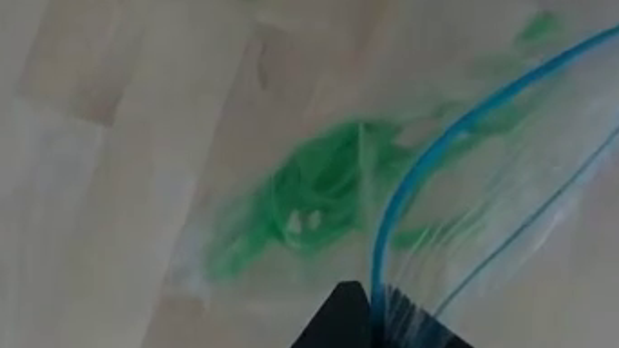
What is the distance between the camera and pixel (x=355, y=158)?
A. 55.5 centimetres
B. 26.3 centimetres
B.
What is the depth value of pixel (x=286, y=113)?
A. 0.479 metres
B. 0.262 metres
B.
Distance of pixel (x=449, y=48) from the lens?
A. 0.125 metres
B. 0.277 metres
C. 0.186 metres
B.
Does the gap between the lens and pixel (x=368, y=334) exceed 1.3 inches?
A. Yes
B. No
A.
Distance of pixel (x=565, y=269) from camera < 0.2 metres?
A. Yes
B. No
B.
